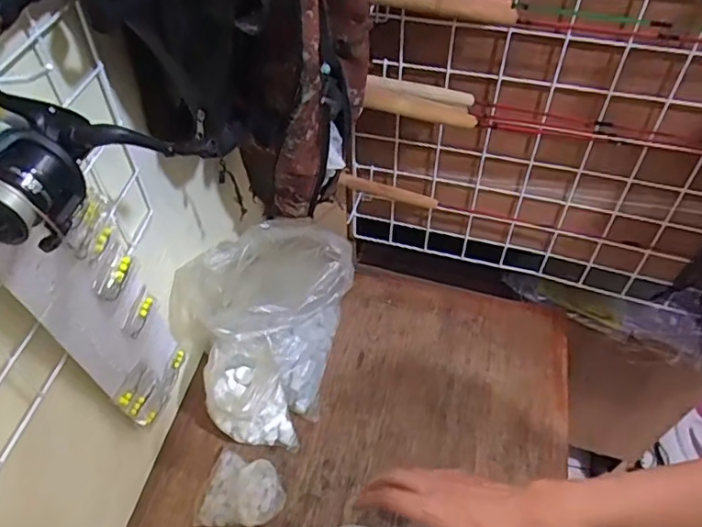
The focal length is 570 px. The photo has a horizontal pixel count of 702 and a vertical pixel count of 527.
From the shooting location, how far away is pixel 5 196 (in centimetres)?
31.6

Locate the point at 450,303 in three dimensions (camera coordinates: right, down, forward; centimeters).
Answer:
(14.6, 5.9, 86.3)

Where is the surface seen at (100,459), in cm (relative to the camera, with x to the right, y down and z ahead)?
(-27.5, 21.4, 62.1)

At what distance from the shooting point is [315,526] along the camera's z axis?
0.690 metres

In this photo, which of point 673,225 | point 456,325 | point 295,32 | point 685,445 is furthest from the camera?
point 685,445

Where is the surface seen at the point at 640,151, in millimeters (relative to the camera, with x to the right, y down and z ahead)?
(326, -128, 662)

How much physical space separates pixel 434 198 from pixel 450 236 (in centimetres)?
7.8

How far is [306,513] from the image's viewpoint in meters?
0.698

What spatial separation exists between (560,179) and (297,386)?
17.10 inches

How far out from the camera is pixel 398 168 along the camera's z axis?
816 millimetres

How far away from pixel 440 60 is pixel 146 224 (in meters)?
0.385

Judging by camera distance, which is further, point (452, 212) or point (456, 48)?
point (452, 212)

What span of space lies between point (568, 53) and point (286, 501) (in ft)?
1.976

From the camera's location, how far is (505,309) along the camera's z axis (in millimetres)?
866

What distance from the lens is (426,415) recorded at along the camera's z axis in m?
0.766

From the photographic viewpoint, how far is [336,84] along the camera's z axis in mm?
611

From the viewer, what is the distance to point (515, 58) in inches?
25.86

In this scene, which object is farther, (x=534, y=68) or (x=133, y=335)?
(x=534, y=68)

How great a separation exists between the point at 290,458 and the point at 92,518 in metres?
0.237

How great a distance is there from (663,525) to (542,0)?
485 millimetres

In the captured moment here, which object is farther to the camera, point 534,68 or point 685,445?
point 685,445

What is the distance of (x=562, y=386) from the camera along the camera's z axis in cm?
78.0

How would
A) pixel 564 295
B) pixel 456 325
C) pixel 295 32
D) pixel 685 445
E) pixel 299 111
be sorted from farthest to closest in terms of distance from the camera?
pixel 685 445, pixel 564 295, pixel 456 325, pixel 299 111, pixel 295 32
